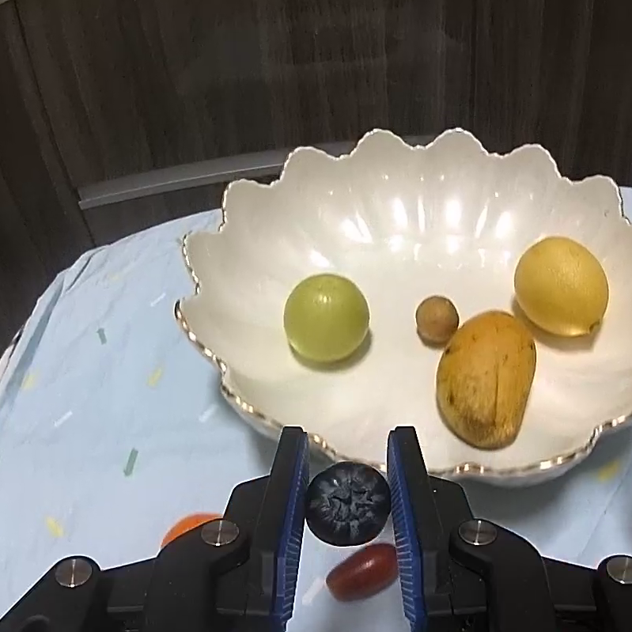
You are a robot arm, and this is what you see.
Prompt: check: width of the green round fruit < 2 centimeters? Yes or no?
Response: no

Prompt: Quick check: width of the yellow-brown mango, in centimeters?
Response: 4.7 centimeters

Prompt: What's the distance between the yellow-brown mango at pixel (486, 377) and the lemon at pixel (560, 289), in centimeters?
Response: 7.4 centimeters

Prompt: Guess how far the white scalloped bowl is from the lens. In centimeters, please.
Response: 35.6 centimeters

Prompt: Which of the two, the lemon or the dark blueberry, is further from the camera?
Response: the lemon

